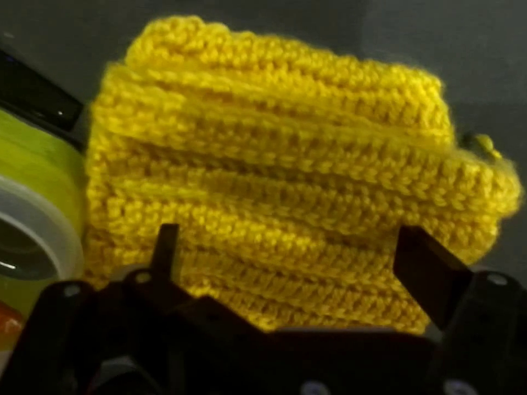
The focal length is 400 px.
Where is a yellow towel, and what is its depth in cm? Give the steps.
Pixel: (280, 154)
Opposite edges: (88, 139), (498, 236)
Size in the image = √((498 - 88)² + (236 - 139)²) = 421 px
True size ≈ 16.7 cm
Depth = focal length × true size / size in the image = 400 × 16.7 / 421 = 15.9 cm
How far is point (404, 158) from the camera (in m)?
0.15
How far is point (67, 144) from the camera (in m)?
0.19
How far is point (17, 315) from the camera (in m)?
0.19
